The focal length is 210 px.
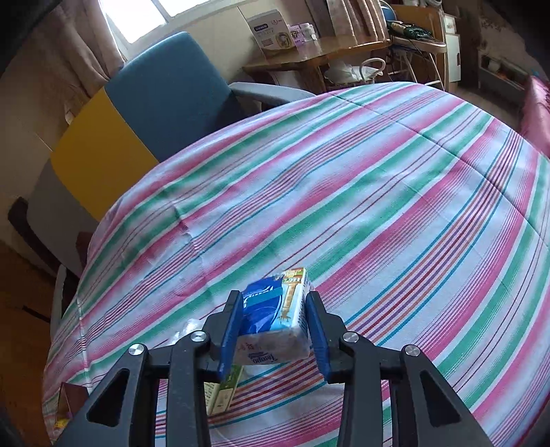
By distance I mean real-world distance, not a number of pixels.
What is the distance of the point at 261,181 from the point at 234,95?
24.06 inches

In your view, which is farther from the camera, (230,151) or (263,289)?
(230,151)

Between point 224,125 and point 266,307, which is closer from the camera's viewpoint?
point 266,307

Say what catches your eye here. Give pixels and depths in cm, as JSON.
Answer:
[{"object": "tissue pack", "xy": [275, 309], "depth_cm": 10.7}, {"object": "striped cloth", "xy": [344, 193], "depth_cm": 20.7}]

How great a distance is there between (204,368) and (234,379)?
111mm

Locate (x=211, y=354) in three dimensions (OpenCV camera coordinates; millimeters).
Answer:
(-23, 42, 69)

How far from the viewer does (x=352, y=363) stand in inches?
2.48

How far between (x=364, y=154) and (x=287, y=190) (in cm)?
10.6

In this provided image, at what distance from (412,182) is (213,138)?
30.1cm

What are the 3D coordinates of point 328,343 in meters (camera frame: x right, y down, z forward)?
(0.021, 0.040, 0.073)

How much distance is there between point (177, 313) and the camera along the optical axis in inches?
8.31

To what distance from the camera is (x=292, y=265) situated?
0.19 metres

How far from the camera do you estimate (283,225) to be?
0.21 m

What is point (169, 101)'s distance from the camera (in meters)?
0.56

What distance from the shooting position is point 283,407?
0.13 metres

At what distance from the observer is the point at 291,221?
0.701 feet

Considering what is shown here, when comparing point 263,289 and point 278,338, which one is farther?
point 263,289

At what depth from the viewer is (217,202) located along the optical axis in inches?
10.72
